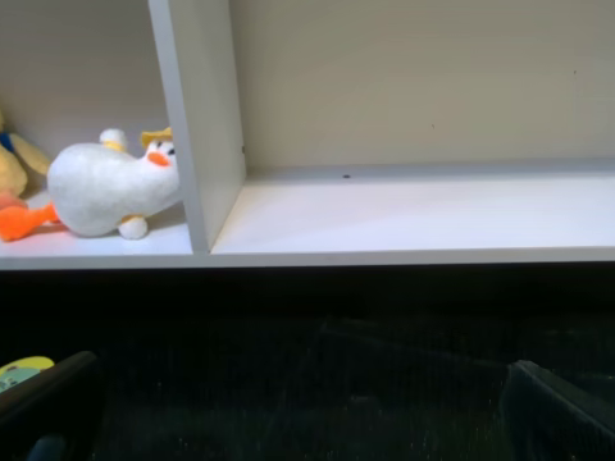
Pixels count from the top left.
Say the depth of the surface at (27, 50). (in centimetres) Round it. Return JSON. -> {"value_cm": 42}
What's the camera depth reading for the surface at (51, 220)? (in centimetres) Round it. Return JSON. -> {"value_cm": 35}
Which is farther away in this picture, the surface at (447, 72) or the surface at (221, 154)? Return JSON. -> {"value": "surface at (447, 72)"}
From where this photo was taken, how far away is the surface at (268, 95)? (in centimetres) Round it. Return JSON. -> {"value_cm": 45}
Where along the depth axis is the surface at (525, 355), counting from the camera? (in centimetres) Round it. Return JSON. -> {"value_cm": 31}
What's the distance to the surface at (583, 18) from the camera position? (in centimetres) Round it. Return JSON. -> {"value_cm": 42}
